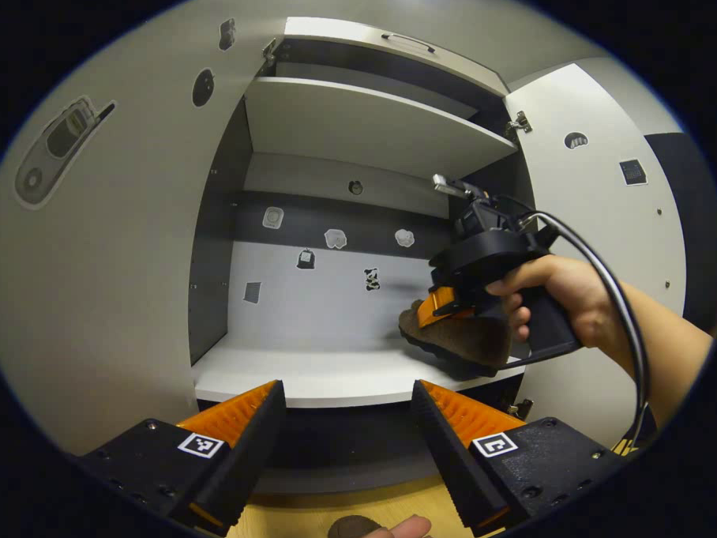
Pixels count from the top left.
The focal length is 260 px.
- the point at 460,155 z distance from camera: 44 centimeters
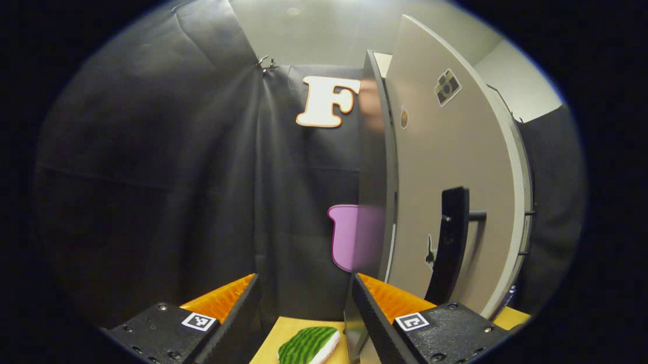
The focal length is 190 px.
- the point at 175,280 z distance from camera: 25 centimeters
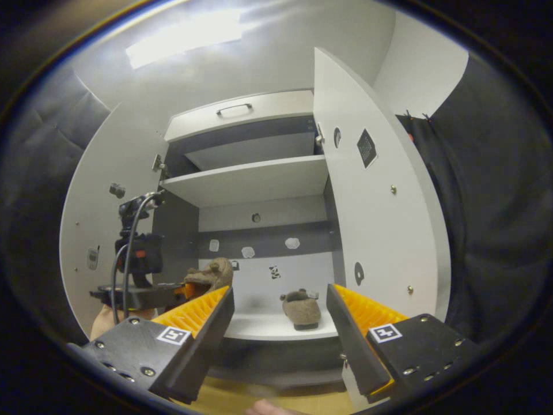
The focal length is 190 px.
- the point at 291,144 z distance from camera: 61 centimeters
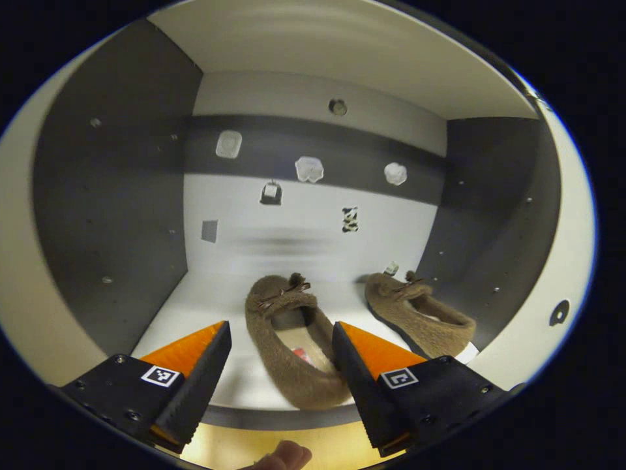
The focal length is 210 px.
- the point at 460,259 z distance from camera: 31 centimeters
